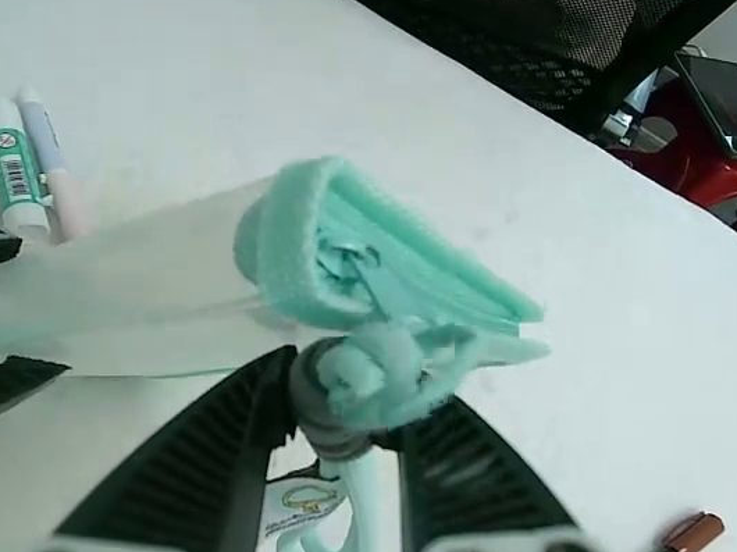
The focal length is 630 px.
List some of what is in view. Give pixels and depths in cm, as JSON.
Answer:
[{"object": "pale pink pen", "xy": [56, 167], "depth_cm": 31.6}]

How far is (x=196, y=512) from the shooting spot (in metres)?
0.09

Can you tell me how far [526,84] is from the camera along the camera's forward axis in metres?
0.68

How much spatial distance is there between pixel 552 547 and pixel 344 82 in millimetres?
385

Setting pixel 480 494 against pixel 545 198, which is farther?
pixel 545 198

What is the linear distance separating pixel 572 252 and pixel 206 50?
27.4 centimetres

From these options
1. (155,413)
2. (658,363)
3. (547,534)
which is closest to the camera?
(547,534)

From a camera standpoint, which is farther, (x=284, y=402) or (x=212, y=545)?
(x=284, y=402)

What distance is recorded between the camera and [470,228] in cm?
40.5

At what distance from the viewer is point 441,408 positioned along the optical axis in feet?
0.37

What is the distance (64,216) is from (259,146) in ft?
0.39

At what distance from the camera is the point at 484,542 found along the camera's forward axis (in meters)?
0.08

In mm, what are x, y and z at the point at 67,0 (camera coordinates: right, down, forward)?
(-182, -167, 375)

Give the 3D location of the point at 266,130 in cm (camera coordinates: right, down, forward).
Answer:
(-6.3, -9.0, 38.3)

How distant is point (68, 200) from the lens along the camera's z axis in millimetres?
311

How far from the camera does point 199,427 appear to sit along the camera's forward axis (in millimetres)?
104

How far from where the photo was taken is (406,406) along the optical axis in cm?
11.1
